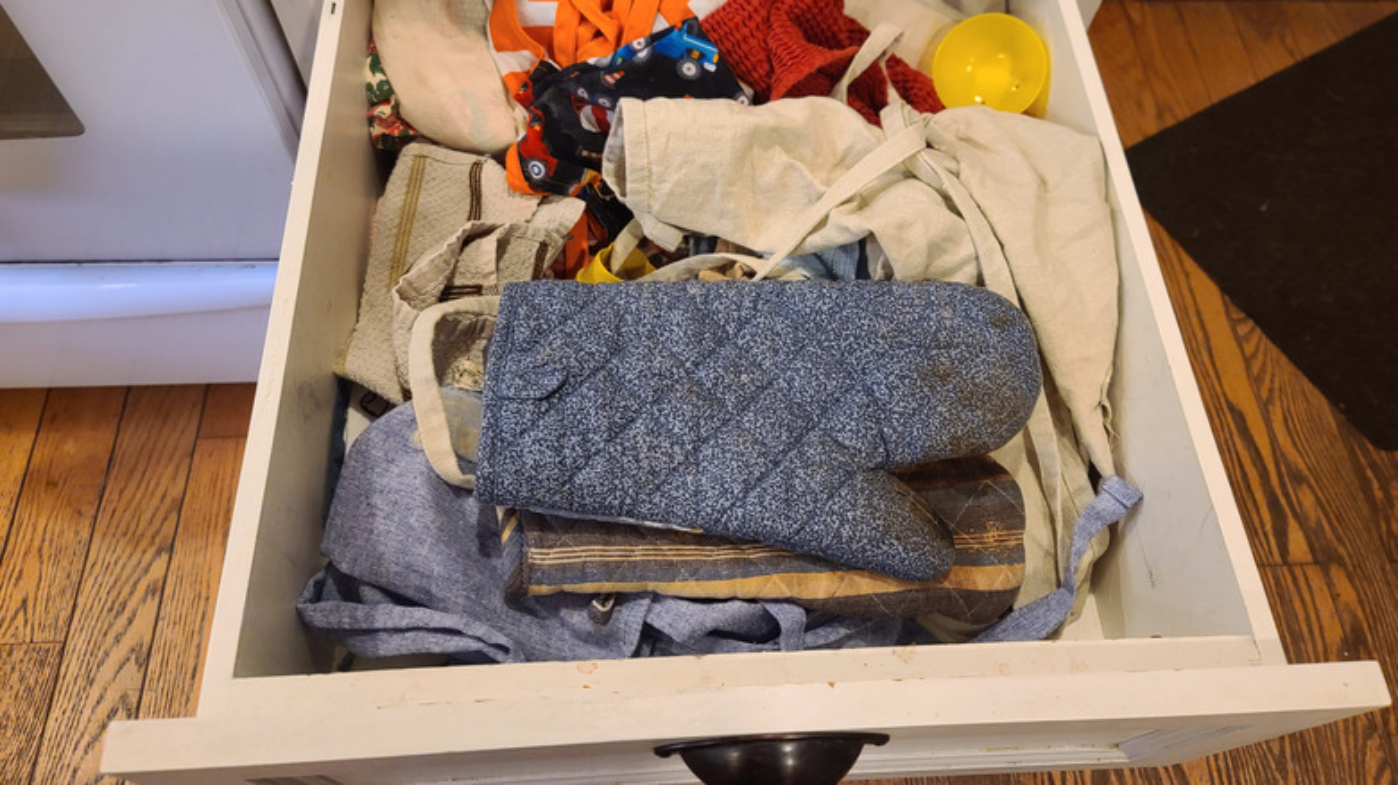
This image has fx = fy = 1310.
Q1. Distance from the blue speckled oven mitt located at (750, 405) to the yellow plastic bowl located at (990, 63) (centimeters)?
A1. roughly 43.4 centimeters

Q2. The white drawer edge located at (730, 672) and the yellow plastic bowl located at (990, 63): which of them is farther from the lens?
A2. the yellow plastic bowl

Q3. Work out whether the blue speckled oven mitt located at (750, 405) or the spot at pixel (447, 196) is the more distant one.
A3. the spot at pixel (447, 196)

